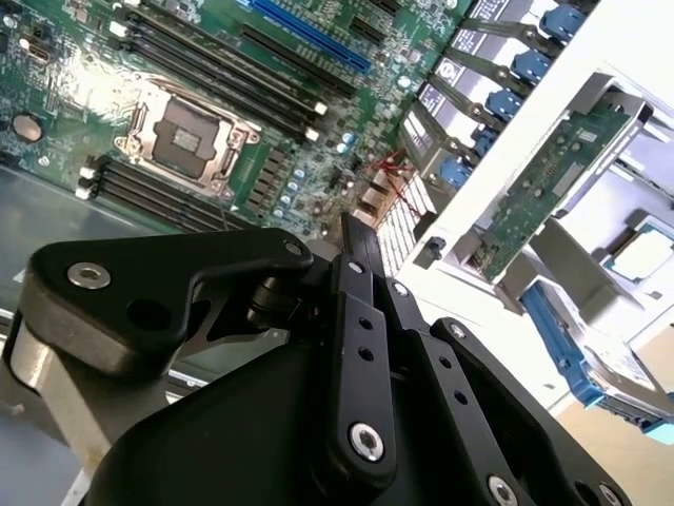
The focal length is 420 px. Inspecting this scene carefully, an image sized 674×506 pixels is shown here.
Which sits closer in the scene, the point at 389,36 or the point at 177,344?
the point at 177,344

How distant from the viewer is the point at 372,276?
4.69 inches

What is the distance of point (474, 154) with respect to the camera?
0.721 feet

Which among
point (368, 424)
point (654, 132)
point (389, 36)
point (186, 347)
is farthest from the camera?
point (654, 132)

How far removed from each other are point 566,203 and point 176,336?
0.991ft

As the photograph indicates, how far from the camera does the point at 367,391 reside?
71 mm

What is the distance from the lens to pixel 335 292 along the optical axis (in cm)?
10.1

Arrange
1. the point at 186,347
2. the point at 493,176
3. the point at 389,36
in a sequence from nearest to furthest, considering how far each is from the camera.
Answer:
the point at 186,347 → the point at 493,176 → the point at 389,36

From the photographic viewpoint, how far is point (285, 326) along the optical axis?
109 mm

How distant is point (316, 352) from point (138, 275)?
0.038 meters

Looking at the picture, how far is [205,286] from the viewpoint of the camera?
3.42 inches

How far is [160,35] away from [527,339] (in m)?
0.464

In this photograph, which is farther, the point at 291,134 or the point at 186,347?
the point at 291,134

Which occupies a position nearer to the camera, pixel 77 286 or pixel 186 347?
pixel 77 286

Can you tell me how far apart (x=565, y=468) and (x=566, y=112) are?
1.074 feet

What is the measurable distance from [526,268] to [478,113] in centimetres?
22.2

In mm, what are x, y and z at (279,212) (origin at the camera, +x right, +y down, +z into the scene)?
(-48, -34, 358)

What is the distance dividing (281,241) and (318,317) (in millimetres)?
23

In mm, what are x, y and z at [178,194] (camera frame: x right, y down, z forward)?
(-134, -49, 355)

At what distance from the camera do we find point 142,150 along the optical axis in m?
0.334

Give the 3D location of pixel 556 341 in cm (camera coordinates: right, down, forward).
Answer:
(17.6, 7.1, 33.0)

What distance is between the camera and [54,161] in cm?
34.2

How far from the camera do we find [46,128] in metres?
0.328
